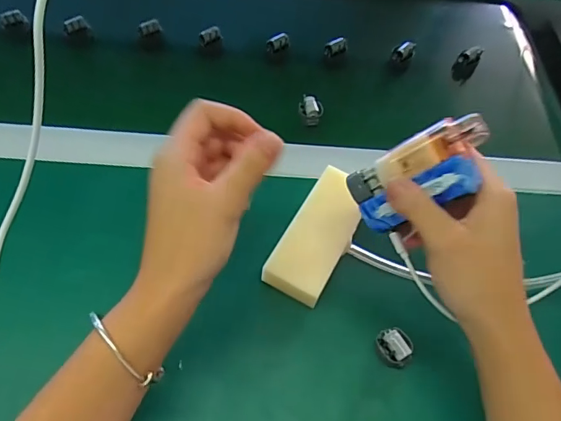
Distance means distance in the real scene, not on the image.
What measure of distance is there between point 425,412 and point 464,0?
0.588 m

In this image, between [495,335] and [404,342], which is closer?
[495,335]

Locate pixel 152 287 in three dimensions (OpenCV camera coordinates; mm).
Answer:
(-74, 44, 264)

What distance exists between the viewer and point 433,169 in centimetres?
29.5

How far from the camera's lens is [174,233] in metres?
0.262

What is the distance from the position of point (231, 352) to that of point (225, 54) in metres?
0.365

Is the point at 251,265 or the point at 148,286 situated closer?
the point at 148,286

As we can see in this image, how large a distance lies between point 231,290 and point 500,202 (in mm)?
215

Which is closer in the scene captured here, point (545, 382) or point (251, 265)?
point (545, 382)

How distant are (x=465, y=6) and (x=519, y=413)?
0.587 metres

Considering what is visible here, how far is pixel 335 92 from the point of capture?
0.540 metres

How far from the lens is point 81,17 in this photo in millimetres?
524

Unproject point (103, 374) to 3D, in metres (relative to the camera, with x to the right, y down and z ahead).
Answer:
(-0.102, 0.095, 0.264)

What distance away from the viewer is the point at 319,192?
404 mm

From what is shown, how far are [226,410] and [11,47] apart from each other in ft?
1.560

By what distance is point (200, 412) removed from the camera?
32.8cm

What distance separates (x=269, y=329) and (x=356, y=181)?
13.8 centimetres

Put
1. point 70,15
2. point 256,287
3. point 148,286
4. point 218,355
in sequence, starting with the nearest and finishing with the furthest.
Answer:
point 148,286, point 218,355, point 256,287, point 70,15

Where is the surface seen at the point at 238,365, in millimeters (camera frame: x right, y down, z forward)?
(-32, 118, 350)

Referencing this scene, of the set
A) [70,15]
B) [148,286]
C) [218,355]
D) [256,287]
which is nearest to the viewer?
[148,286]

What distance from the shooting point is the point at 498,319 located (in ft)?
0.886

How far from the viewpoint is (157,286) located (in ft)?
0.862

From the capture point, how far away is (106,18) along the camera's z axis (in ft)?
1.750
